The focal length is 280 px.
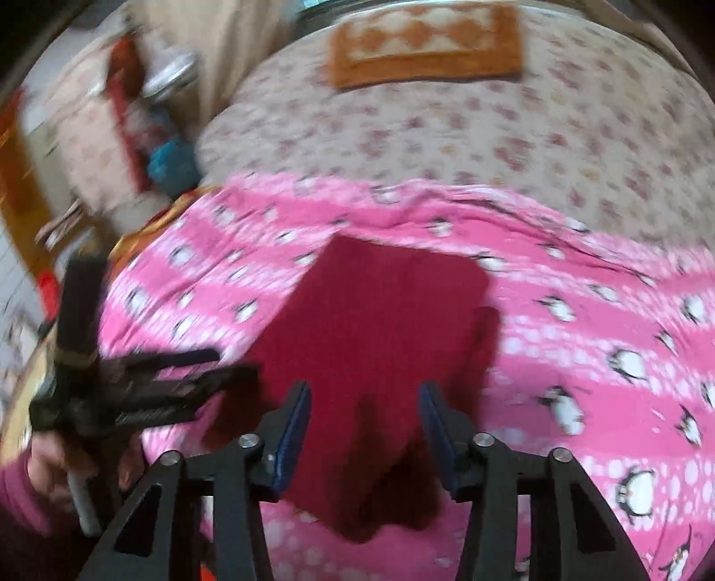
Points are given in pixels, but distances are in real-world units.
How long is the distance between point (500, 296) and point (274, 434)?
298 millimetres

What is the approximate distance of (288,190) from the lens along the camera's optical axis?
0.535 m

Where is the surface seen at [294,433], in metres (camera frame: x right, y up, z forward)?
(-0.022, -0.040, 0.087)

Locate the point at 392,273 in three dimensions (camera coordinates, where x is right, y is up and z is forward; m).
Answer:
(0.029, 0.039, 0.244)

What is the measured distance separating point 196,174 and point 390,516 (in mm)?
1167

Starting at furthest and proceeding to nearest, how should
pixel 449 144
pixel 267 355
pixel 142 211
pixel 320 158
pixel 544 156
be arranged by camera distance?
pixel 142 211 → pixel 320 158 → pixel 449 144 → pixel 544 156 → pixel 267 355

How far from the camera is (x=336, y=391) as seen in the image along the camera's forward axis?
0.621 ft

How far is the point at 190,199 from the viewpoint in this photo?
1.845 ft

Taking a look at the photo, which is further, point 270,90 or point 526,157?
point 270,90

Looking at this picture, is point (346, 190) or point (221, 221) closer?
point (346, 190)

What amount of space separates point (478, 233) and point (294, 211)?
1.216 ft

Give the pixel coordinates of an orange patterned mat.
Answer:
(425, 45)

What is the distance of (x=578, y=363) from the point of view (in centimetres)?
20.3

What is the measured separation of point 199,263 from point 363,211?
347 millimetres

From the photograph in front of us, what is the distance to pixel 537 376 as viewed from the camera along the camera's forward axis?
0.202 meters

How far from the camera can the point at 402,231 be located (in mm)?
447

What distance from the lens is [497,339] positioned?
0.239 m

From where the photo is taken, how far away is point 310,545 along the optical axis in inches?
5.87
